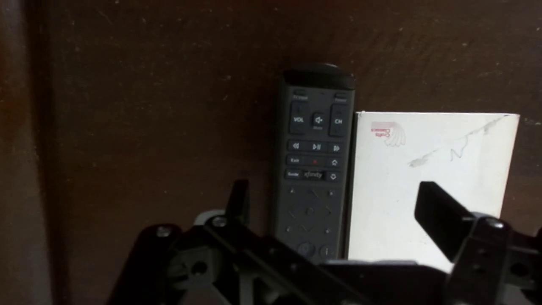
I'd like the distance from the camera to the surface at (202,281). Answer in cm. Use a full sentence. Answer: The surface at (202,281) is at a depth of 11.9 centimeters.
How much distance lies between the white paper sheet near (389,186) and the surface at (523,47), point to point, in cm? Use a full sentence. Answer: The distance separating the white paper sheet near (389,186) and the surface at (523,47) is roughly 14.0 centimeters.
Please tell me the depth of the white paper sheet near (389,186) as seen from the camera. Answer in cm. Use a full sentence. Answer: The z-distance from the camera to the white paper sheet near (389,186) is 24.1 centimeters.
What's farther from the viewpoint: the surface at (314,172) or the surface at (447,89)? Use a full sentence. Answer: In terms of distance to the camera, between the surface at (314,172) and the surface at (447,89) the larger belongs to the surface at (447,89).
